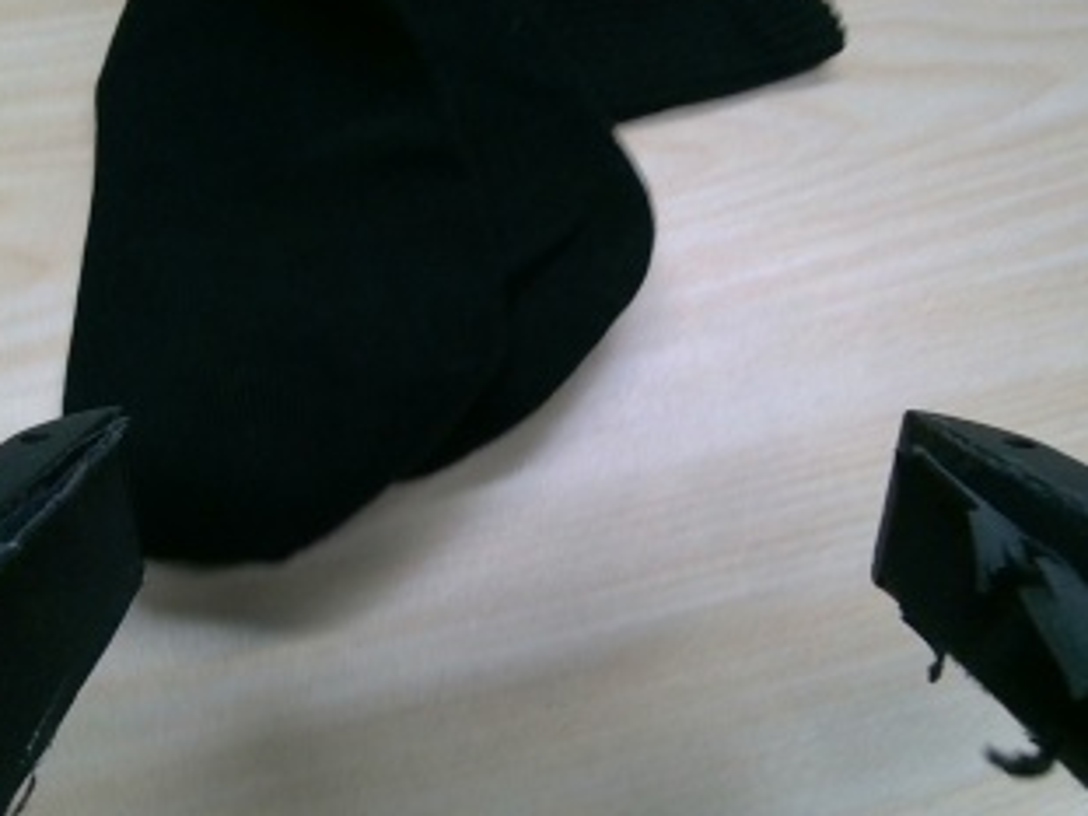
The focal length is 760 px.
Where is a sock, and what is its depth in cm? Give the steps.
Pixel: (344, 274)
Edges: (87, 249), (623, 306)
Size in the image = sqrt((623 - 87)^2 + (306 - 249)^2) = 539 px
True size: about 11.0 cm
Depth = focal length * true size / size in the image = 760 * 11.0 / 539 = 15.5 cm
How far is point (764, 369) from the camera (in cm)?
14.8
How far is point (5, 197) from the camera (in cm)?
16.5
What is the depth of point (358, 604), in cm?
12.7
